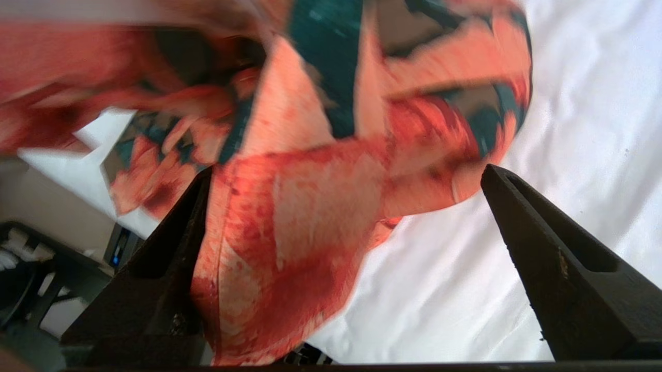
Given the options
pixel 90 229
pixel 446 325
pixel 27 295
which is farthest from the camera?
pixel 90 229

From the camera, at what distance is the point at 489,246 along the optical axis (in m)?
0.334

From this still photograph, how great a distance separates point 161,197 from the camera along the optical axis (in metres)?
0.398

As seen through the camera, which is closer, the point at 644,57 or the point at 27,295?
the point at 644,57

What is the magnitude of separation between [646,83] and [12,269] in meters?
0.752

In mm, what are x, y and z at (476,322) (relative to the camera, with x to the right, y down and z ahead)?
(149, 143, 350)

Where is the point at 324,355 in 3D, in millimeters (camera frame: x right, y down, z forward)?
(-13, 215, 425)

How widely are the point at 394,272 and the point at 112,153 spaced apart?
1.259 feet

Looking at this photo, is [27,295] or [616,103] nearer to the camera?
[616,103]

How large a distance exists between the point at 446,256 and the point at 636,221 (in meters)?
0.165

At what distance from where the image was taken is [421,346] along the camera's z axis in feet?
1.230

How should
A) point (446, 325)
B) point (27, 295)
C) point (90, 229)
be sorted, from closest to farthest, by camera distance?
point (446, 325)
point (27, 295)
point (90, 229)

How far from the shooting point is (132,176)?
40.1cm

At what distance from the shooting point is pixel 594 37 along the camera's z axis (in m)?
0.294

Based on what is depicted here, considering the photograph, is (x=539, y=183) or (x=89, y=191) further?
(x=89, y=191)

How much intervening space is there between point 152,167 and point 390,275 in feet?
1.016

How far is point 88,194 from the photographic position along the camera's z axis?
0.462 meters

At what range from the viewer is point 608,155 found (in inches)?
11.44

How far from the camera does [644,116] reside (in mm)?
278

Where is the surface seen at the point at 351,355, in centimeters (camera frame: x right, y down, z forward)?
(2.1, 20.6, 40.7)

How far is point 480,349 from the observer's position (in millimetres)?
353

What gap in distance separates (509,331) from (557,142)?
19.5 centimetres

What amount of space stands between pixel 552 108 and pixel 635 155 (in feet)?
0.257
